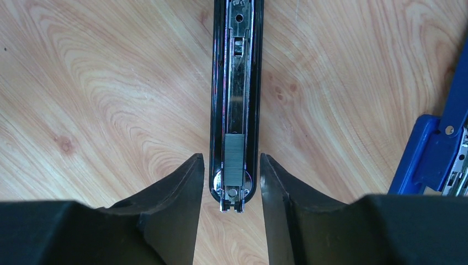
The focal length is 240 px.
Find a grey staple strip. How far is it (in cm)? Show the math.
Pixel: (233, 178)
Edge pixels: (233, 185), (235, 134)
Size in pixels = sqrt((235 - 233)^2 + (185 - 134)^2) = 51 px
Actual size: about 3.4 cm
Distance = focal length * actual size / size in pixels = 240 * 3.4 / 51 = 16.0 cm
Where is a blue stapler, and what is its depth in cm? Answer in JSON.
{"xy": [432, 168], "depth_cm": 16.2}
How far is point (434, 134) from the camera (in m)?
0.165
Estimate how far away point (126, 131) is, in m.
0.178
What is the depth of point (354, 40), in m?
0.161
